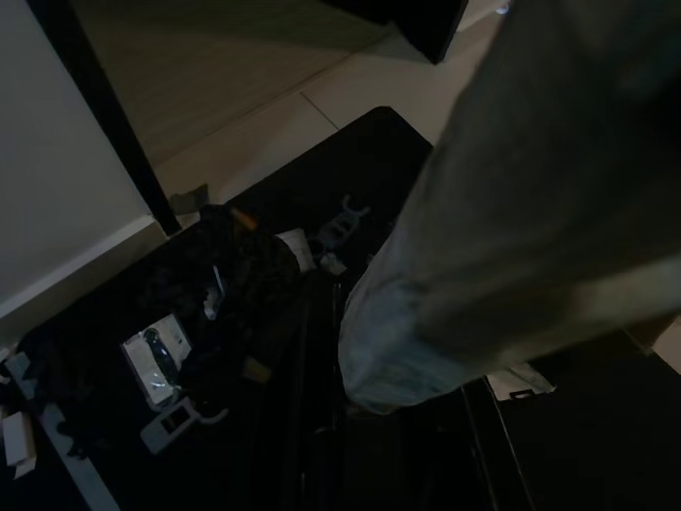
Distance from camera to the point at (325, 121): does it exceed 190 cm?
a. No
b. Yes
a
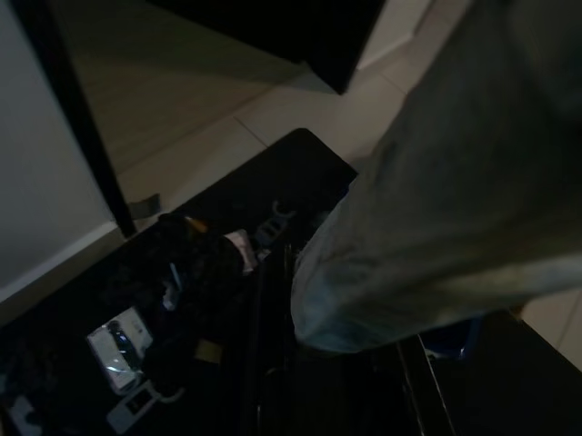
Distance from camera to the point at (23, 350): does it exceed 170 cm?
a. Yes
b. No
b
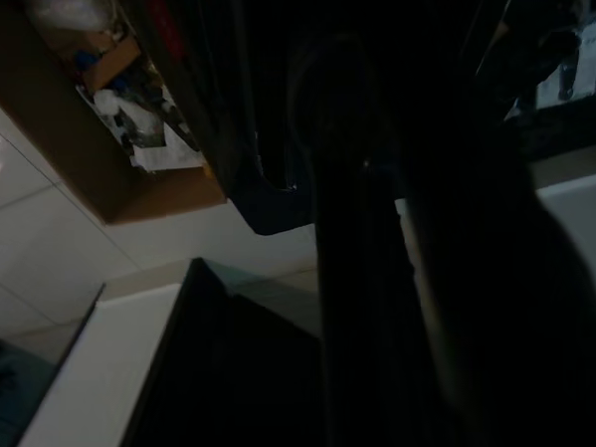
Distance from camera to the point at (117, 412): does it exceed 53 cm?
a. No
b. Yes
b
